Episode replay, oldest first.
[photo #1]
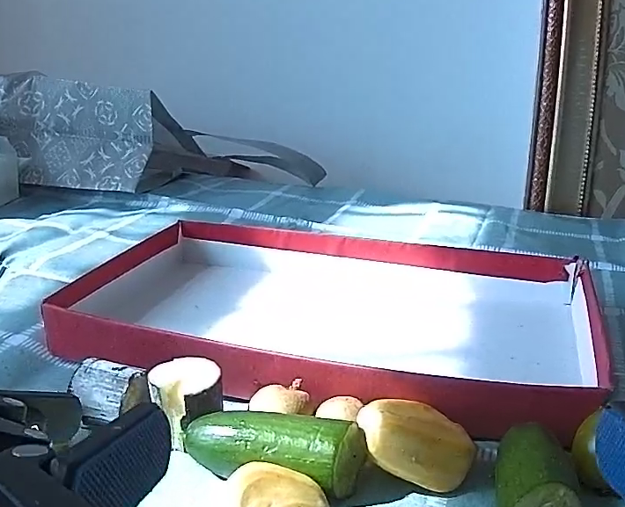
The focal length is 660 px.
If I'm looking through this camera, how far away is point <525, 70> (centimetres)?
79.4 cm
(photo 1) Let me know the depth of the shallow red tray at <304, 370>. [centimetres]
31.6 cm
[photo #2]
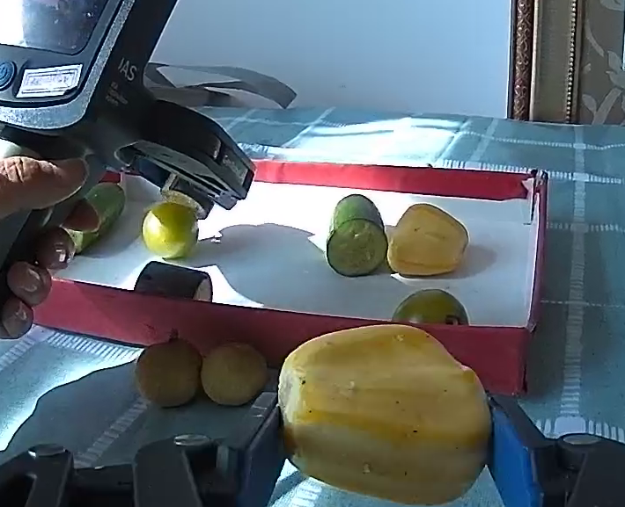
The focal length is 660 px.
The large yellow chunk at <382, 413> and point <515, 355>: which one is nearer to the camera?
The large yellow chunk at <382, 413>
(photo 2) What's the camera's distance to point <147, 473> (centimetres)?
8.6 cm
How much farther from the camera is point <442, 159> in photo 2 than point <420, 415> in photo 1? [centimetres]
27.7 cm
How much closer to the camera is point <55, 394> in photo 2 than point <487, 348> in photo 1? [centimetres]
10.5 cm
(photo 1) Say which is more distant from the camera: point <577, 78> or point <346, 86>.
Point <346, 86>
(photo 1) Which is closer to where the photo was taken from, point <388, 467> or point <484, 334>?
Point <388, 467>
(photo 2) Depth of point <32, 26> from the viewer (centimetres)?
22.8 cm
